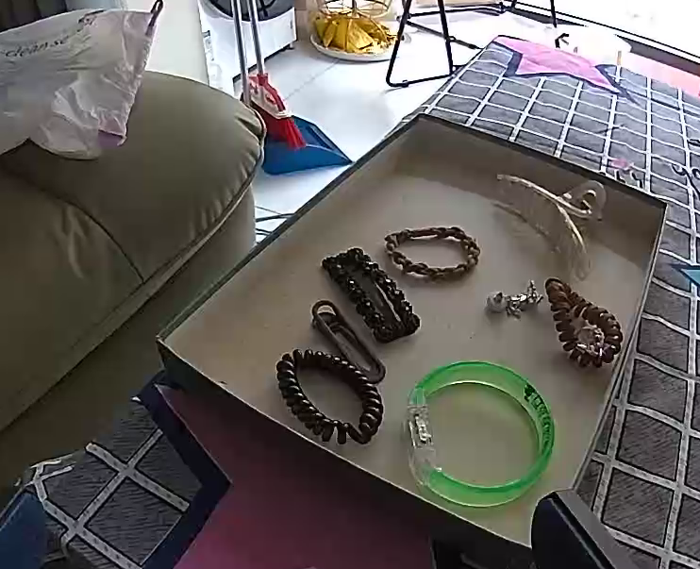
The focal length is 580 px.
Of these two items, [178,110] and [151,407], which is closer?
[151,407]

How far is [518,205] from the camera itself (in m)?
0.41

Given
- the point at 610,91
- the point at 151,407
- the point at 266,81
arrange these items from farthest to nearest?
the point at 266,81
the point at 610,91
the point at 151,407

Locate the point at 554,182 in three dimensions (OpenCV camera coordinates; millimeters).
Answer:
(157, -79, 422)

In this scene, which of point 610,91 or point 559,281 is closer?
point 559,281

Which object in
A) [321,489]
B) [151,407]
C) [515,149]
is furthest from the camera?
[515,149]

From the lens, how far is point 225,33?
1.72 meters

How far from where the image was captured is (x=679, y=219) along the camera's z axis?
423 millimetres

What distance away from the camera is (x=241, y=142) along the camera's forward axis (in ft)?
2.08

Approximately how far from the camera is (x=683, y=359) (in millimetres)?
320

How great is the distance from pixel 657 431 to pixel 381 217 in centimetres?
22.9

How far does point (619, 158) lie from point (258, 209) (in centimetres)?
100.3

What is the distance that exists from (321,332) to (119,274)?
1.026 ft

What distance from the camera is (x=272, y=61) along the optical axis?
2.05 meters

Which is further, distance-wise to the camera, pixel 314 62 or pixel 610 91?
pixel 314 62

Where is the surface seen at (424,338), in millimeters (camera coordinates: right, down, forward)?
(42, 30, 325)

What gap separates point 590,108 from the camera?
57.1 cm

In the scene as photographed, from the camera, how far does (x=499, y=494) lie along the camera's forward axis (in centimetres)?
24.6

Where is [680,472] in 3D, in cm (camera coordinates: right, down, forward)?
(17.9, 9.5, 26.3)

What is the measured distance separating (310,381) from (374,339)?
1.81 inches

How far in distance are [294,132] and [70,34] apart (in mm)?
795

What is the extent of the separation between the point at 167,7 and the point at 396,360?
107.4 centimetres

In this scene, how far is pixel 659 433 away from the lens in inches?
11.03
